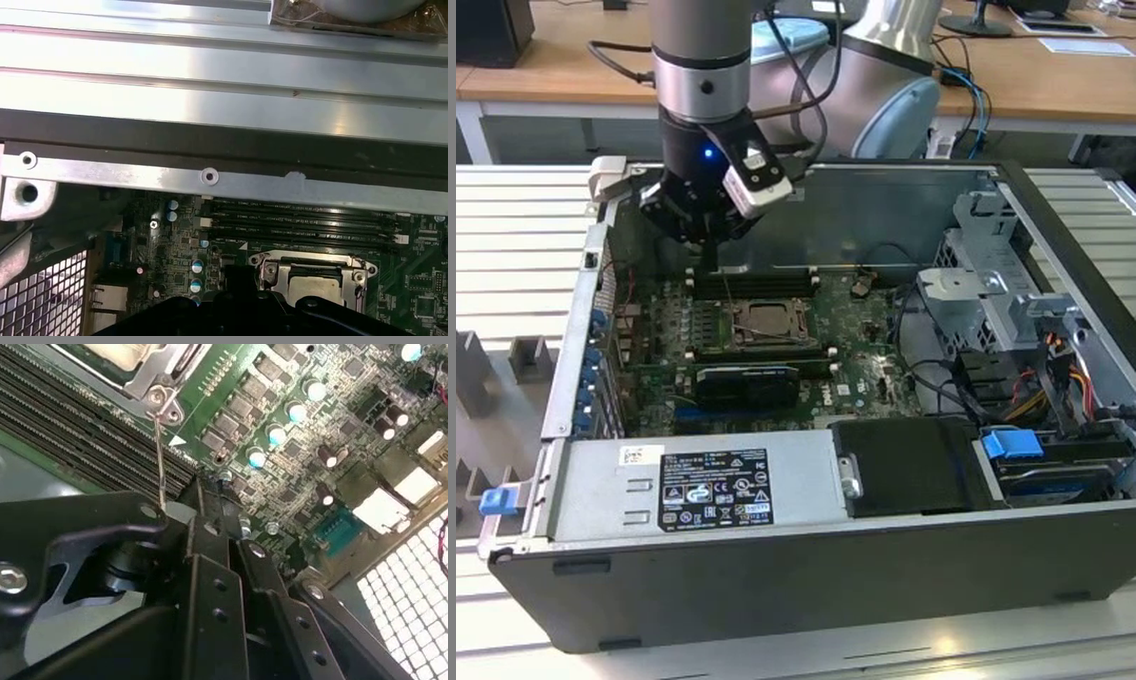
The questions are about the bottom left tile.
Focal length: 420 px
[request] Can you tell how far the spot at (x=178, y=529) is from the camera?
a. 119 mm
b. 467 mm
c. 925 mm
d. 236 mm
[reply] a
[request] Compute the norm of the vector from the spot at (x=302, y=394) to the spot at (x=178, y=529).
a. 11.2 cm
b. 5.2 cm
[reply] a
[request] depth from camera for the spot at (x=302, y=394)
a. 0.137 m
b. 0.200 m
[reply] b
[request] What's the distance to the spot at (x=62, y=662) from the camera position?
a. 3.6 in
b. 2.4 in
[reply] b
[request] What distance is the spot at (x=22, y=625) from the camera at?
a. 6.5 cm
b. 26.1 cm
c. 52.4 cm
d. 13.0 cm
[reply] a
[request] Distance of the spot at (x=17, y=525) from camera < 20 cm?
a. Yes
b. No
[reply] a
